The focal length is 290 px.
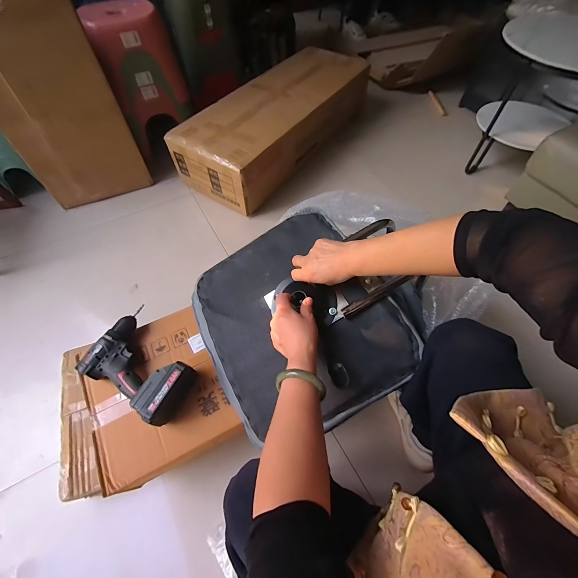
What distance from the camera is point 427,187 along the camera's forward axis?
1.54 m

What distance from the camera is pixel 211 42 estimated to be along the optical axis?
135.0cm

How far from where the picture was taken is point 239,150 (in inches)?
41.49

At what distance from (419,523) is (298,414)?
14.5cm

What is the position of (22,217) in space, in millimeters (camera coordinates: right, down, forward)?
(-1078, -287, 1156)

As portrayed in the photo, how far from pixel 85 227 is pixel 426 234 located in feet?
4.28

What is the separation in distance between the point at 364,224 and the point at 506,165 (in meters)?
1.70

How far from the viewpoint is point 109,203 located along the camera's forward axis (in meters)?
1.22

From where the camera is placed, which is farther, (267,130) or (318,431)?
(267,130)

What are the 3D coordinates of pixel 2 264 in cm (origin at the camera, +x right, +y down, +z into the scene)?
(-104.7, -8.8, 104.5)

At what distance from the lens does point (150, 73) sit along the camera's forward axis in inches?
45.09

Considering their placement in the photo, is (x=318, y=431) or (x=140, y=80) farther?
(x=140, y=80)

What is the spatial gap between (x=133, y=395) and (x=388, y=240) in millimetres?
529

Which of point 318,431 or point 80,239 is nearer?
point 318,431

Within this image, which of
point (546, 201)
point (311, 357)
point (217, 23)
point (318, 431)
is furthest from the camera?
point (217, 23)

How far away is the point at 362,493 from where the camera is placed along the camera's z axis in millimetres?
709

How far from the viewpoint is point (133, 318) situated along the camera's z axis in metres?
0.65

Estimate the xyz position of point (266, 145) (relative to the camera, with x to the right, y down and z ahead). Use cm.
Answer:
(-8.3, -53.6, 106.6)

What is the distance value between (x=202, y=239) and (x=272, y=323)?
2.595 ft

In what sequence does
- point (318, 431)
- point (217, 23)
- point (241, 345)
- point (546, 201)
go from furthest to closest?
point (217, 23) → point (546, 201) → point (241, 345) → point (318, 431)

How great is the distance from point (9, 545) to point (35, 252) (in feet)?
2.99

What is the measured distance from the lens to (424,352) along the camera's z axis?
0.48 metres

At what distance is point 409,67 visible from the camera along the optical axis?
5.392ft
